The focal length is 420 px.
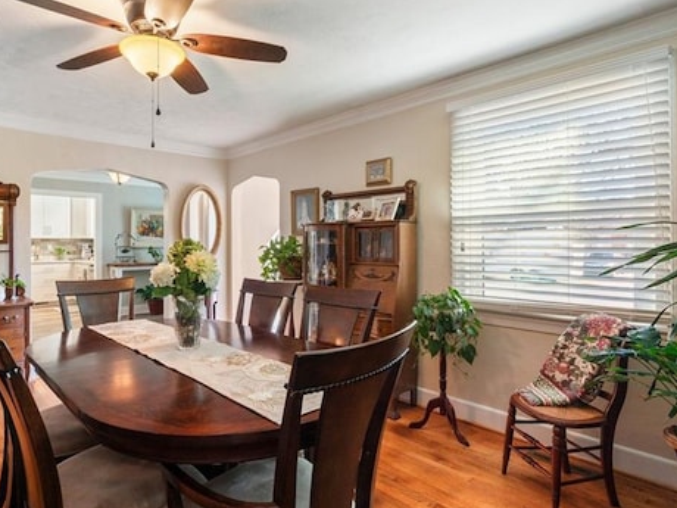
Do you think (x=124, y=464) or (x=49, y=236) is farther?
(x=49, y=236)

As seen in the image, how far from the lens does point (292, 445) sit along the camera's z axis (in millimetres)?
1053

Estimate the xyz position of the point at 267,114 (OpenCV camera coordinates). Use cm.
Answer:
(-69, -132, 385)

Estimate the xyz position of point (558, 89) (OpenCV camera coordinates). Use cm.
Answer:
(137, -105, 275)

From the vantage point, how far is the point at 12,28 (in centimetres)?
209

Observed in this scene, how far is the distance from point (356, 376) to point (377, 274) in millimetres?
2311

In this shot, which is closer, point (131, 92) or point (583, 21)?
point (583, 21)

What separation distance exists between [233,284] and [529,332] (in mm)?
3670

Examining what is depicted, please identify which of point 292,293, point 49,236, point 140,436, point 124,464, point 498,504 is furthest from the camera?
point 49,236

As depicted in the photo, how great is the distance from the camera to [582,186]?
2.69 m

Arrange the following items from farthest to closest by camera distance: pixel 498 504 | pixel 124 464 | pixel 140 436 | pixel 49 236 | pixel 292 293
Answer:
pixel 49 236
pixel 292 293
pixel 498 504
pixel 124 464
pixel 140 436

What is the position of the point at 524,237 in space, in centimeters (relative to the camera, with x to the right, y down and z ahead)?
(124, -12, 296)

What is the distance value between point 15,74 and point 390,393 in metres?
3.26

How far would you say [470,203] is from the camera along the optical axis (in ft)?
10.4

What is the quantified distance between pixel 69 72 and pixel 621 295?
3.81 m

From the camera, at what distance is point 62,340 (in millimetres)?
2154

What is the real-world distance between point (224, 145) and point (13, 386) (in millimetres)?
4339

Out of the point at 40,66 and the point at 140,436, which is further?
the point at 40,66

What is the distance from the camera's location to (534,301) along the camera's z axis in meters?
2.92

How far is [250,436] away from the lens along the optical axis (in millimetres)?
1204

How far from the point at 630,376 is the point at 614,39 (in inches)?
73.8

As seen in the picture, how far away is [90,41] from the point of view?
228 centimetres

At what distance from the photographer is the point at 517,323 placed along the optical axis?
2.99m
